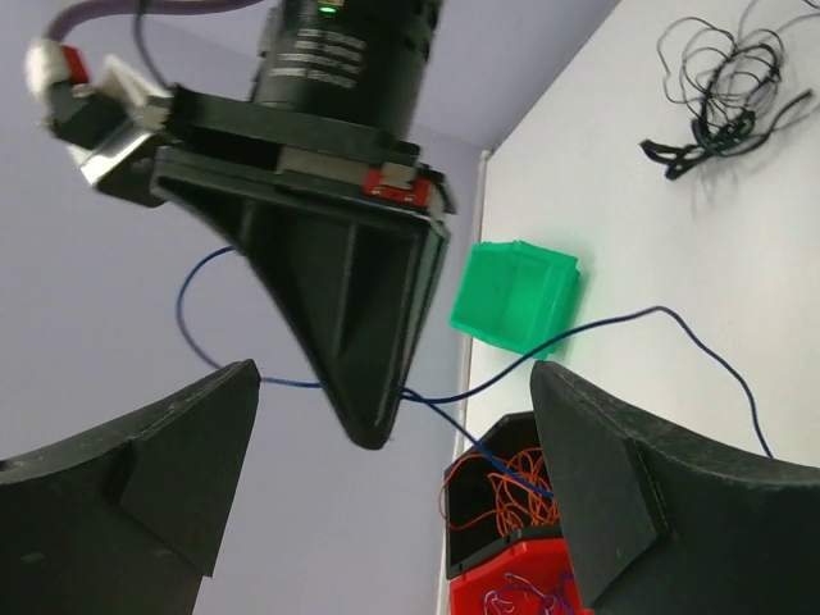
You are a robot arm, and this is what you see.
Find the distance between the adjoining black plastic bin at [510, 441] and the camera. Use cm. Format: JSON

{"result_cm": 50.9}

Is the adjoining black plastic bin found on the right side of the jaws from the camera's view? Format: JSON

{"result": true}

